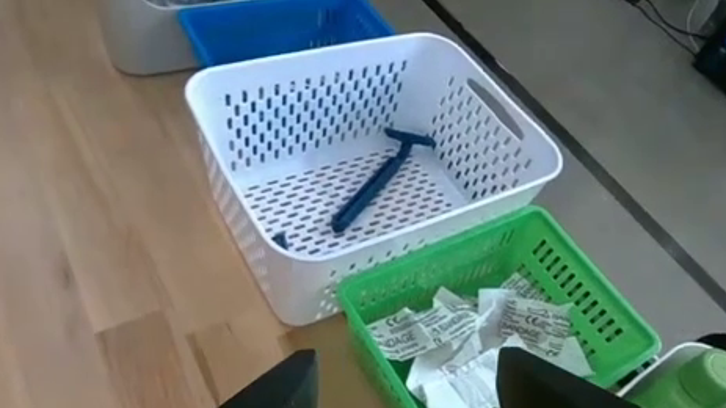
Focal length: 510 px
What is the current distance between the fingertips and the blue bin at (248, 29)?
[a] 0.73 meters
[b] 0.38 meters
[b]
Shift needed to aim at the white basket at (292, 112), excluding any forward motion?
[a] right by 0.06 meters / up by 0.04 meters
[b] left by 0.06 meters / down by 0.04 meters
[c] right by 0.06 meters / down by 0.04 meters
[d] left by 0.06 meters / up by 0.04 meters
[d]
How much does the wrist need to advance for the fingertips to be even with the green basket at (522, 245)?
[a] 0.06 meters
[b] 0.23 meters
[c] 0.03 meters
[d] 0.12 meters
[b]
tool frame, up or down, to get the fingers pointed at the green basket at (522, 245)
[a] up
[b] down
[b]
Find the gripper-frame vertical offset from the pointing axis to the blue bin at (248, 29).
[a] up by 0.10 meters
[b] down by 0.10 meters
[a]
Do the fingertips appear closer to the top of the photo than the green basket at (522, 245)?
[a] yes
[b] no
[b]
